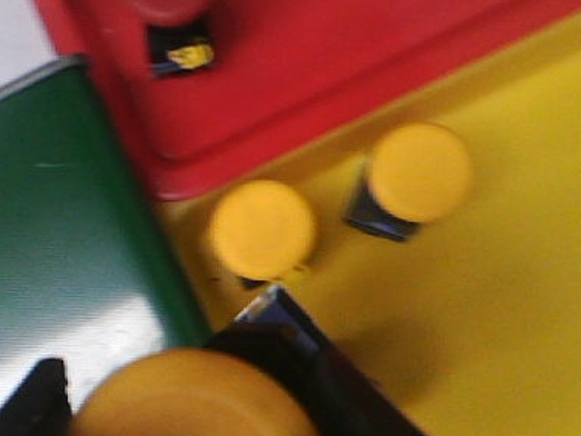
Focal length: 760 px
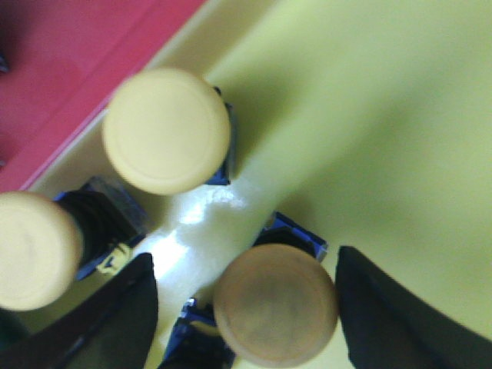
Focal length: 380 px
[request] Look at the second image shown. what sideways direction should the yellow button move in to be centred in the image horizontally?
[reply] Right
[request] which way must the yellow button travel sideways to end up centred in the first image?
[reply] Left
